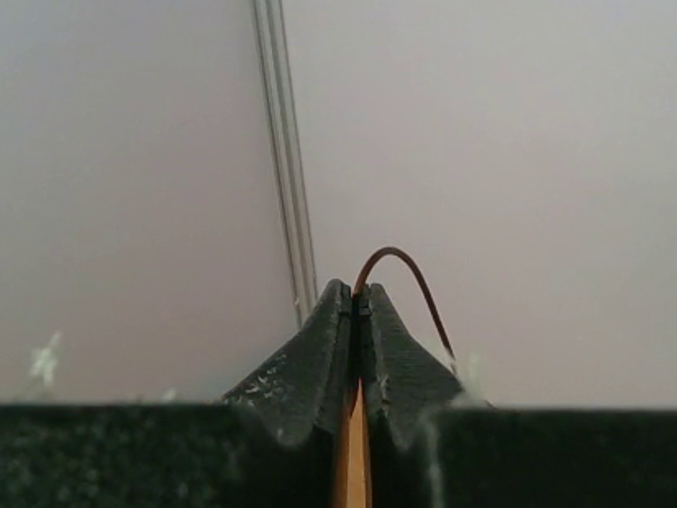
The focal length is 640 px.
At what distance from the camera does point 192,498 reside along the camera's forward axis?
0.03m

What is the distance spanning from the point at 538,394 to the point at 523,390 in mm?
22

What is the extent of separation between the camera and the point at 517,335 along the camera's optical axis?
73.2 centimetres

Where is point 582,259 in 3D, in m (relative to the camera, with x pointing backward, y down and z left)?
(-0.613, 0.005, -0.238)

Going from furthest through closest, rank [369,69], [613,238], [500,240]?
[369,69]
[500,240]
[613,238]

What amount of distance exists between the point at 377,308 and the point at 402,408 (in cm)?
4.7

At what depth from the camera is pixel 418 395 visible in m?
0.08

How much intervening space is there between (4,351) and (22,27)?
1.299ft

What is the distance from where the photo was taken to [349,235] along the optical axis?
931mm

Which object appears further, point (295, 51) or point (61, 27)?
point (295, 51)

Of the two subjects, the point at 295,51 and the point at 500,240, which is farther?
the point at 295,51

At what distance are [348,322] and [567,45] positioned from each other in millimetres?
498

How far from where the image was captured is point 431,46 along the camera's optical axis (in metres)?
0.66

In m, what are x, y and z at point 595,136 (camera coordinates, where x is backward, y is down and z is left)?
(-0.547, -0.103, -0.227)

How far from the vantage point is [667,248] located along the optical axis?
0.54 metres

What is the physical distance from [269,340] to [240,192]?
27.5 centimetres

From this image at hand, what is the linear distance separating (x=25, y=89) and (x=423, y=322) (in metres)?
0.57

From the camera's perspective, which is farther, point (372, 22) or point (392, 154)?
point (392, 154)

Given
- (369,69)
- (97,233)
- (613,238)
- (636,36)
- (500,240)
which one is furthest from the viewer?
(97,233)

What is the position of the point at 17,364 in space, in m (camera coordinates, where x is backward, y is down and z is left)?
(-0.832, 0.140, 0.408)

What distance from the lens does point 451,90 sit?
0.66 meters

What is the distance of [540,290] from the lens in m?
0.68

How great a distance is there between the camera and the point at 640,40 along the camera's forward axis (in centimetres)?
48.0
